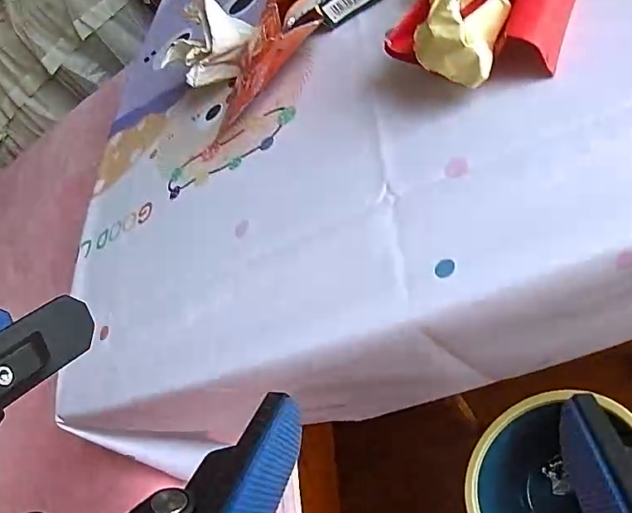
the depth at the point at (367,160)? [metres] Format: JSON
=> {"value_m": 0.311}
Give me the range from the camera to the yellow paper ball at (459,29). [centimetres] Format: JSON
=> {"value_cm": 24.7}
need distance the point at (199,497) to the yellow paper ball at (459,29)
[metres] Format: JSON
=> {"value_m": 0.252}
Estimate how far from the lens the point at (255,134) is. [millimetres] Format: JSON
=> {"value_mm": 391}
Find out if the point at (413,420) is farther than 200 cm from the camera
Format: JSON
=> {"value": false}
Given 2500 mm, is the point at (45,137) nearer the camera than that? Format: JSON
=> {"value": true}
